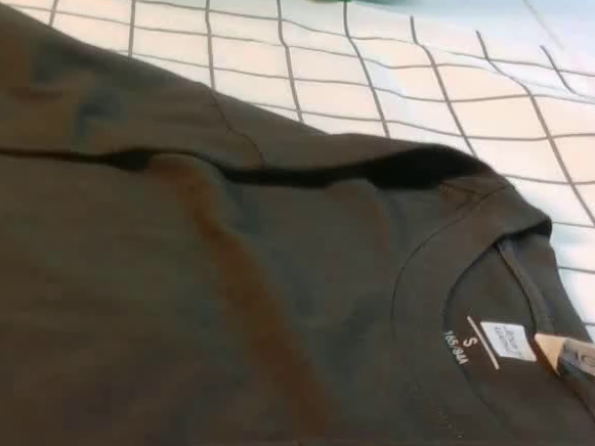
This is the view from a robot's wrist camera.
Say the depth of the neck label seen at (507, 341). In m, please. about 0.385 m
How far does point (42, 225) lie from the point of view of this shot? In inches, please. about 14.7 in
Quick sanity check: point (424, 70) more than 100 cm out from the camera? no
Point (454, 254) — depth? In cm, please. about 43.0 cm
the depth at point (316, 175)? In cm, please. about 45.4 cm
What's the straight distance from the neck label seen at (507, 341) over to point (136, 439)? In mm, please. about 166 mm
